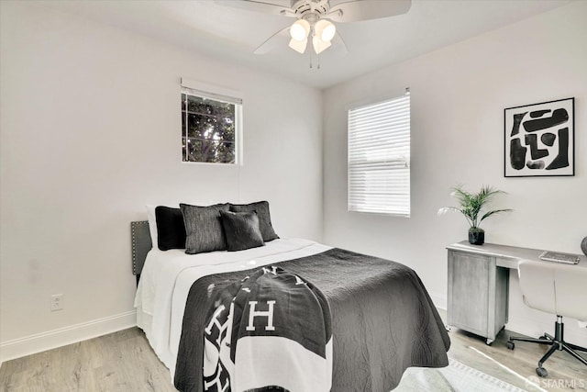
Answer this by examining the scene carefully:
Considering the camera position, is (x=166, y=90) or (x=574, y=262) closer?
(x=574, y=262)

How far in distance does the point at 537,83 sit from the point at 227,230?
2921mm

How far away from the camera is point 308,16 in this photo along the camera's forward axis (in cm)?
186

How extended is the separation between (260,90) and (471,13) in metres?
2.25

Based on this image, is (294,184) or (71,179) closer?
(71,179)

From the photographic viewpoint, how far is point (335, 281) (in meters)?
1.82

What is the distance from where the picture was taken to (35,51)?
7.64ft

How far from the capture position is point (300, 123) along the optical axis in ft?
13.6

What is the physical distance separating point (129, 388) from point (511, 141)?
3491mm

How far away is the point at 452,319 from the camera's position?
8.61 feet

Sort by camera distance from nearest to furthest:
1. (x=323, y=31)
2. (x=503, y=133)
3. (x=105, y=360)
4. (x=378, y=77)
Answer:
(x=323, y=31)
(x=105, y=360)
(x=503, y=133)
(x=378, y=77)

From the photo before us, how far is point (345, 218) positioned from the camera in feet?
13.5

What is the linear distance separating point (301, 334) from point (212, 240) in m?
1.42

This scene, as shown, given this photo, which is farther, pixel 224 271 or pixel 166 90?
pixel 166 90

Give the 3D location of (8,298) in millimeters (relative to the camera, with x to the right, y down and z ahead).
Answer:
(-2146, 774, 2252)

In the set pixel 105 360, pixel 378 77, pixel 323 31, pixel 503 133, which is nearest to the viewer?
pixel 323 31

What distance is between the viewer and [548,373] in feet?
6.72

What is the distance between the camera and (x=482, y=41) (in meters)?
2.80

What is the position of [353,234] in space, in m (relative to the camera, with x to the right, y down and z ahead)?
(0.81, 0.52, 4.01)

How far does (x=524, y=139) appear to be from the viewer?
8.41 feet

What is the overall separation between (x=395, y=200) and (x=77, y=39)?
3.50 m

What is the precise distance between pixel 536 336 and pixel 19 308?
13.7 ft

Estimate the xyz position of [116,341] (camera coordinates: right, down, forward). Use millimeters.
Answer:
(-1483, 1217, 2510)
